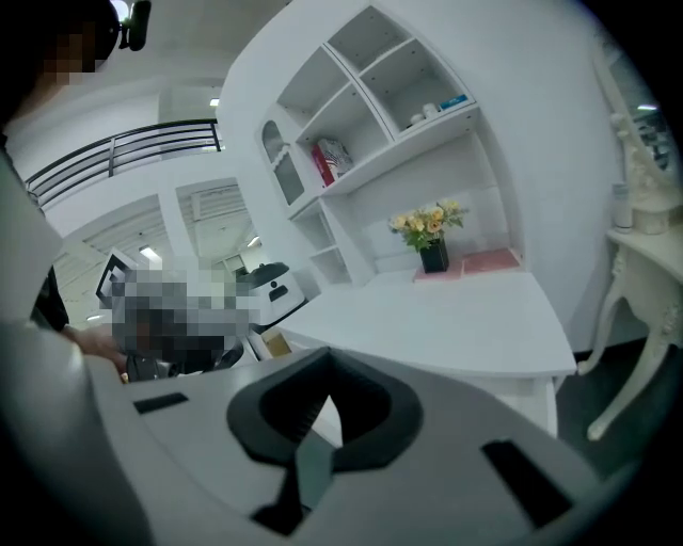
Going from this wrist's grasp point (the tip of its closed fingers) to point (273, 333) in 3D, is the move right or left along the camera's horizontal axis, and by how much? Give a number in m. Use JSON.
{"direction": "left", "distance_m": 0.361}

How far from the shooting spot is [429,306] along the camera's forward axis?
1.452 ft

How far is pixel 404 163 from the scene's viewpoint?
2.073 feet

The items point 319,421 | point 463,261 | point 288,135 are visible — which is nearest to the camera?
point 319,421

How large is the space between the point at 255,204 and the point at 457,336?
6.574 ft

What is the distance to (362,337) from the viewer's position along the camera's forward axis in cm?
45.0

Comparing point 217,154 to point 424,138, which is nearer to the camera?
point 424,138

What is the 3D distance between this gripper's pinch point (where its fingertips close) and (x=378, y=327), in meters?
0.401

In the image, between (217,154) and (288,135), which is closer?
(288,135)

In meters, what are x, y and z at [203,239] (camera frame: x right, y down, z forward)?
(-3.326, -0.843, 3.412)

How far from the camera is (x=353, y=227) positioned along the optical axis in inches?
34.41

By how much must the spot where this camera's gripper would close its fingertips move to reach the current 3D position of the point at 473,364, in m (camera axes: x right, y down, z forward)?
(0.264, 0.116, 0.110)

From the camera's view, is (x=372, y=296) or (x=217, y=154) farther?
(x=217, y=154)

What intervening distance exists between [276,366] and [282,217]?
4.870 feet

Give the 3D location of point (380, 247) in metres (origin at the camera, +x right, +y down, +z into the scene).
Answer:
(0.275, -0.144, 0.918)

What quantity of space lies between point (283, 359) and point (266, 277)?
1.195 metres

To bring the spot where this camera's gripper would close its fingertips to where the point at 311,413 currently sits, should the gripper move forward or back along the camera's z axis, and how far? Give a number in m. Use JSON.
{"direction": "back", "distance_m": 0.023}

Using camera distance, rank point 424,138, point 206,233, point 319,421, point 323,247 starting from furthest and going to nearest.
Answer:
point 206,233 → point 323,247 → point 424,138 → point 319,421

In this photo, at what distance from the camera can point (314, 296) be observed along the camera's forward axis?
154.8 centimetres

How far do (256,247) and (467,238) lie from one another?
549.6 centimetres

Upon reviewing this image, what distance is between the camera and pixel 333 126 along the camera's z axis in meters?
0.643

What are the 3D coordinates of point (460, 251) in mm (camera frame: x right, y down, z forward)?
(586, -98, 627)

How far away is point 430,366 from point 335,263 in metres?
0.897

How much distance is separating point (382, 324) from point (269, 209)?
1.511 meters

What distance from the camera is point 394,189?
2.367ft

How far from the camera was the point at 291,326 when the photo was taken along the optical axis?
2.356 ft

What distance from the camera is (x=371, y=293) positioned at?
2.343 ft
